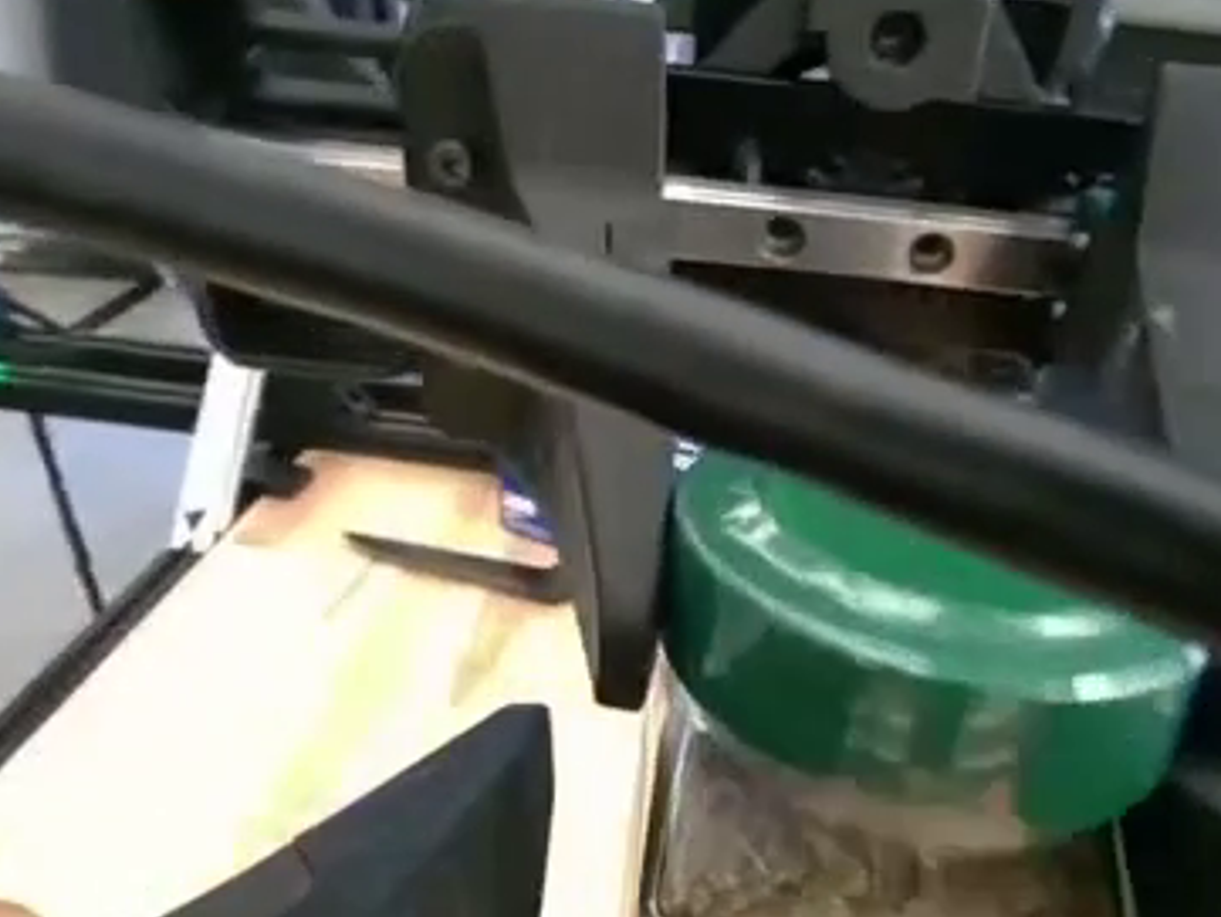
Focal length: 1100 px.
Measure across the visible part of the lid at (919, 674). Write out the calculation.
True span ~ 3.9 cm
Opposite edges: (672, 570), (1158, 775)
Apparent span = sqrt((1158 - 672)**2 + (775 - 570)**2) = 527 px
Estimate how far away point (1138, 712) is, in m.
0.077
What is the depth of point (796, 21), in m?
0.143
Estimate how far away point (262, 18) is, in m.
0.140
